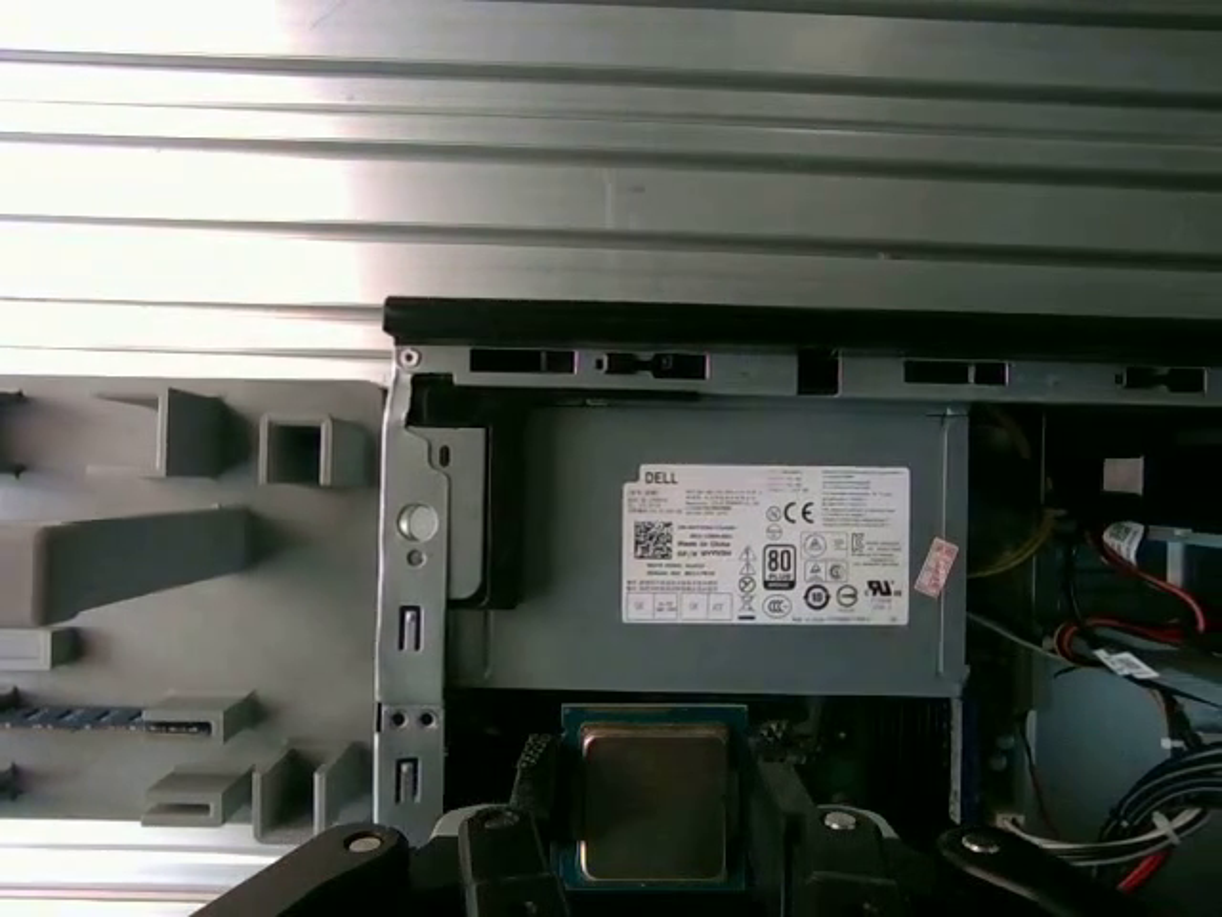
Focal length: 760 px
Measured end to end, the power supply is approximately 11.3 centimeters.
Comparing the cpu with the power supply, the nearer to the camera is the cpu.
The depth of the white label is 20.4 centimeters.
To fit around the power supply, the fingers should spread 7.8 centimeters.
